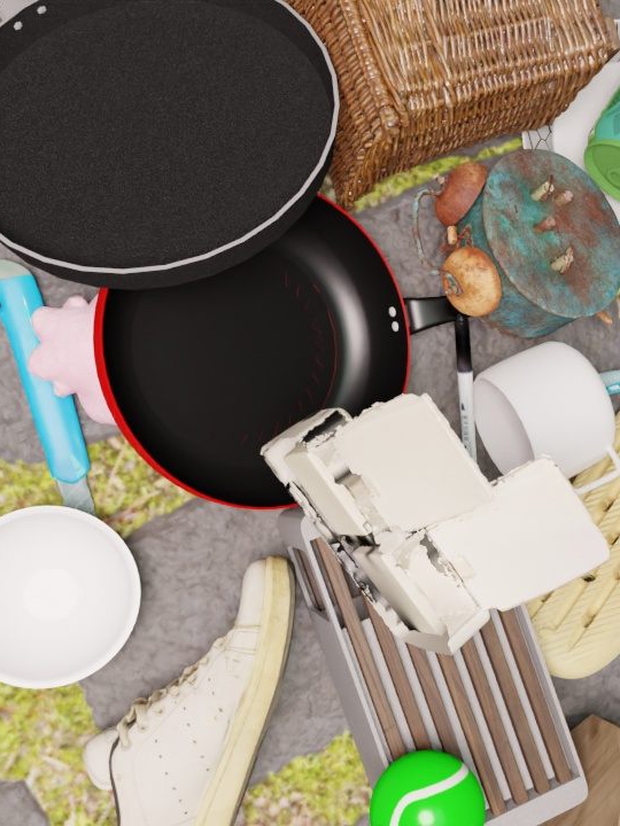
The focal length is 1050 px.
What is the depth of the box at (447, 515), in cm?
54.6
